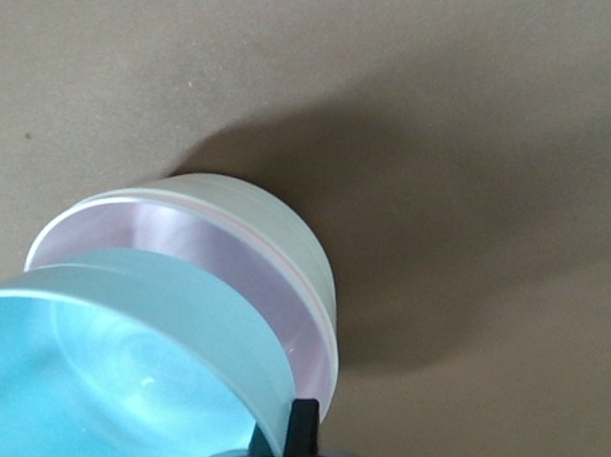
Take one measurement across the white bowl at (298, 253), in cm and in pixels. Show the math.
True size ≈ 9.9 cm
Opposite edges: (85, 200), (335, 324)
Size in the image = √((335 - 85)² + (324 - 200)²) = 279 px
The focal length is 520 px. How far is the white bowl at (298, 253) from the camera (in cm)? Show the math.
Depth = focal length · true size / size in the image = 520 · 9.9 / 279 = 18.5 cm
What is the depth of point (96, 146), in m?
0.212
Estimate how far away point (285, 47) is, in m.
0.180
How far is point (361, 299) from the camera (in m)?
0.218
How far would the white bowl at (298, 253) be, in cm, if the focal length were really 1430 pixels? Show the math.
Depth = focal length · true size / size in the image = 1430 · 9.9 / 279 = 50.7 cm
